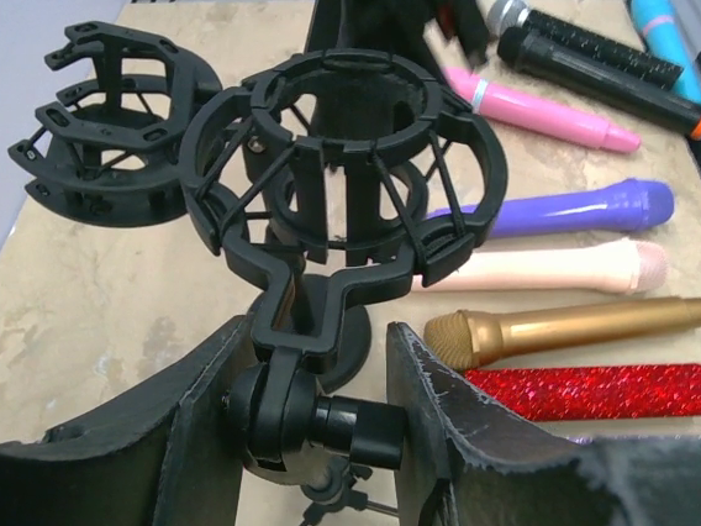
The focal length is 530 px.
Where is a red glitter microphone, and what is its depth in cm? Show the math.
Location: (612, 390)
Endpoints: (590, 367), (592, 419)
Size in the image = sqrt((592 - 590)^2 + (419 - 367)^2) = 52 px
Real size: about 3.7 cm
Distance = focal length * real size / size in the image = 530 * 3.7 / 52 = 37.7 cm
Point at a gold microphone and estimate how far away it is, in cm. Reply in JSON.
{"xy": [470, 337], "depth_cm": 40.3}
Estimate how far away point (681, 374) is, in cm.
38.9
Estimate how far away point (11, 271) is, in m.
0.507
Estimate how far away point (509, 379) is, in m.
0.393
